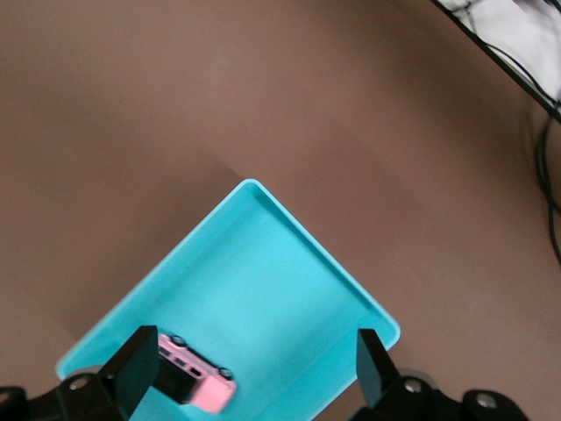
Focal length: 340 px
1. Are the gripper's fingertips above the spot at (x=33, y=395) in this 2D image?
yes
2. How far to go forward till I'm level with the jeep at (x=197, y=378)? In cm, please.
about 24.3 cm
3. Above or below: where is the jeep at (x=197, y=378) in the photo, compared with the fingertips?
below
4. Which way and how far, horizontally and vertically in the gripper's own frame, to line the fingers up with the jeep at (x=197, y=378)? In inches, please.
3.7 in left; 7.1 in down
